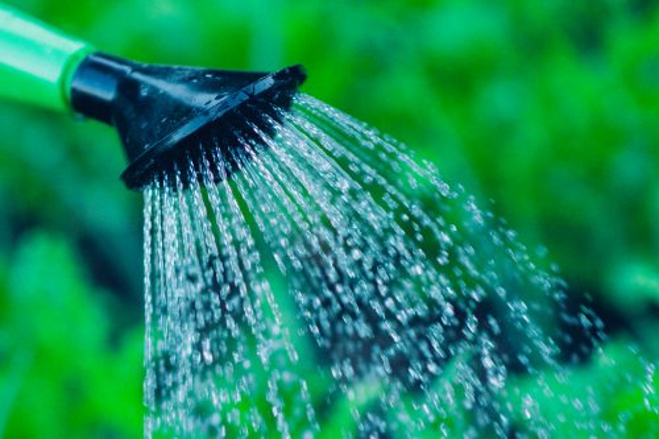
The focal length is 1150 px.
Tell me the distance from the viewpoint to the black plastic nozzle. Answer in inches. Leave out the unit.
19.2

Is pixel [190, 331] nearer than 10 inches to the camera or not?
No.

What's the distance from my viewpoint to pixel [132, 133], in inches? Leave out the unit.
19.7

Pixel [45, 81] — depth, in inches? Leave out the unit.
20.6

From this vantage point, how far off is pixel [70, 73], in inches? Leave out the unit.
20.5

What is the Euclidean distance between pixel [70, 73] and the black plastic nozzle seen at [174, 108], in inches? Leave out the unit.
2.6

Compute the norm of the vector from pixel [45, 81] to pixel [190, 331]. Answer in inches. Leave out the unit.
7.1

